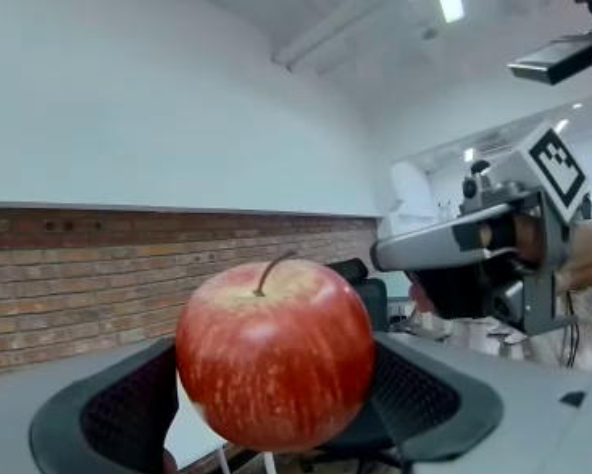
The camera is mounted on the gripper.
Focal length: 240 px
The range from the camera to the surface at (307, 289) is 0.08 meters.
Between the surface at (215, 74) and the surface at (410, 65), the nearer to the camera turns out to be the surface at (215, 74).
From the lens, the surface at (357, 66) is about 2.54 meters away.
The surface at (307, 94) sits 2.10 meters from the camera.
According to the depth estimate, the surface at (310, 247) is 1.90 meters from the camera.
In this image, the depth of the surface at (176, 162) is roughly 0.97 meters.
